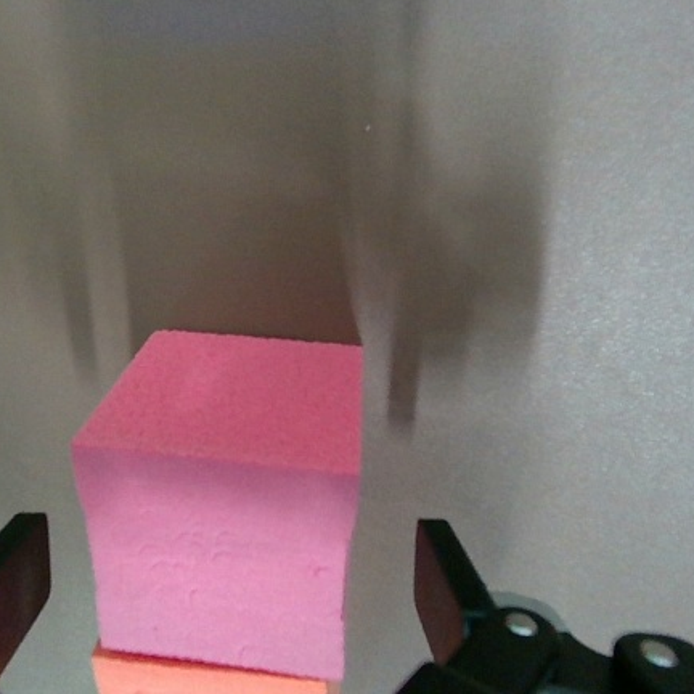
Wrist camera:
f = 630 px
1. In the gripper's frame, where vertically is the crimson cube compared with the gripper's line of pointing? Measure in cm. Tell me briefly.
About 3.0cm up.
